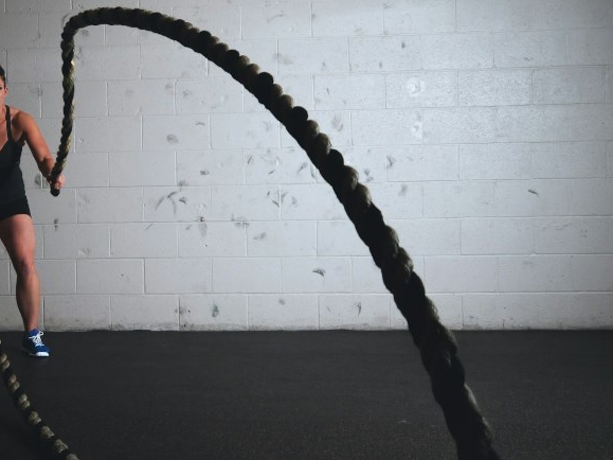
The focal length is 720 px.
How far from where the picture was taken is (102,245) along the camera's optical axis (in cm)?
385

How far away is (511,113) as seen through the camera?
3859mm

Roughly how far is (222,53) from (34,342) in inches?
97.1

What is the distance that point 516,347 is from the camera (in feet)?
11.3

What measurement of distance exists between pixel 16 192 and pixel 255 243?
4.17 ft

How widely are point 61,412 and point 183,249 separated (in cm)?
167

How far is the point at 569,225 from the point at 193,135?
2019 mm

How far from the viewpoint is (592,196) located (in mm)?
3885

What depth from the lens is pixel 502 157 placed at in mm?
3860

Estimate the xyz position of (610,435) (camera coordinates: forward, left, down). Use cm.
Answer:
(211, -85, 58)

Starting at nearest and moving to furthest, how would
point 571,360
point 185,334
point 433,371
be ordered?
point 433,371 → point 571,360 → point 185,334

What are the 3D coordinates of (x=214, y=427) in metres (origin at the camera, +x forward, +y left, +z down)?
(2.11, 0.27, 0.58)

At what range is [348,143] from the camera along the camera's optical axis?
3829 mm

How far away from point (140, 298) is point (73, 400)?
1455mm

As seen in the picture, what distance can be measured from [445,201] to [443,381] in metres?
3.18

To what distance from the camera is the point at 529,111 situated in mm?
3864

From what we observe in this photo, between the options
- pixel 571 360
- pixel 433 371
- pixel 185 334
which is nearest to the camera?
pixel 433 371

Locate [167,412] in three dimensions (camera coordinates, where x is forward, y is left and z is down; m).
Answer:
(2.27, 0.44, 0.58)

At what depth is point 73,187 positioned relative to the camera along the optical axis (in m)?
3.84

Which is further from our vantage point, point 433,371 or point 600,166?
point 600,166

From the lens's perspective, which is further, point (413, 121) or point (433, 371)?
point (413, 121)

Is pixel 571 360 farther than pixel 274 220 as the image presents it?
No

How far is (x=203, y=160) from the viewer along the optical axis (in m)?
3.82
